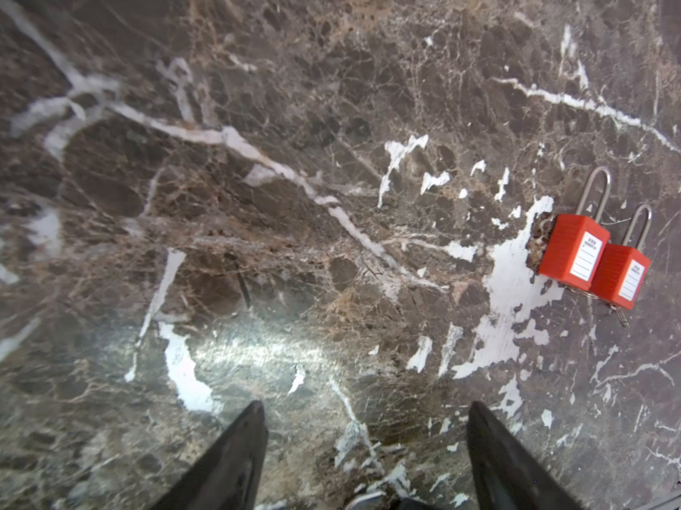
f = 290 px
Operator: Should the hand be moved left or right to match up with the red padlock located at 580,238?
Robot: Right, as far as I can tell.
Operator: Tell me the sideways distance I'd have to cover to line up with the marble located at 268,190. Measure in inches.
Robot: From here, 1.6 in left.
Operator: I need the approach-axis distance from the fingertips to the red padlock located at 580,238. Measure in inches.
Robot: About 4.8 in.
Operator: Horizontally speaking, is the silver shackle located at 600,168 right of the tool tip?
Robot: Yes
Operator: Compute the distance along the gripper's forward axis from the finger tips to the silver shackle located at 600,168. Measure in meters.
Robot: Roughly 0.163 m ahead of the tips.
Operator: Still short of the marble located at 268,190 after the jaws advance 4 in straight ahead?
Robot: No
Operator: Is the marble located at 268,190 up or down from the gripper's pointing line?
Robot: You'd move up.
